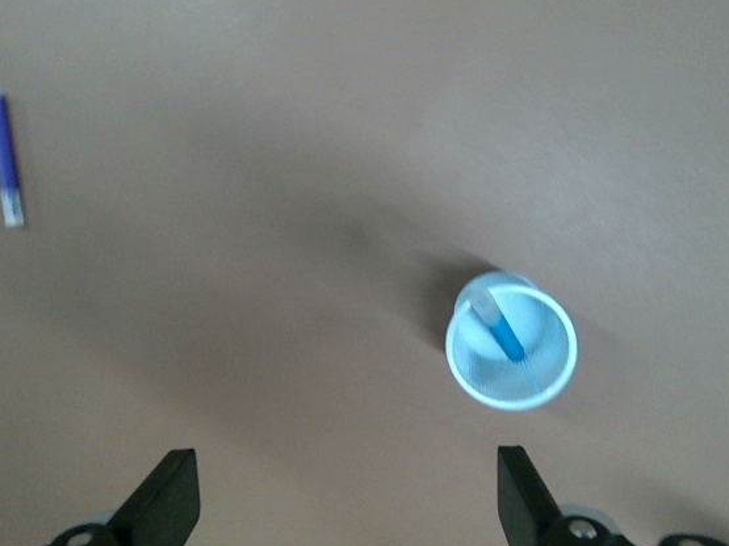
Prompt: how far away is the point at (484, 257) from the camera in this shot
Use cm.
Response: ~44.1 centimeters.

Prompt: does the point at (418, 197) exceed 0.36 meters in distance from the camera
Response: Yes.

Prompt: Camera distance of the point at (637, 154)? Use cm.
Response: ~40.1 centimeters.

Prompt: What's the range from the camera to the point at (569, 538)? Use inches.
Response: ~3.9 inches.

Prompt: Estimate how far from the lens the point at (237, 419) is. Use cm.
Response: ~51.9 centimeters.

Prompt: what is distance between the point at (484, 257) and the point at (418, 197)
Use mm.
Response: ~78 millimeters.

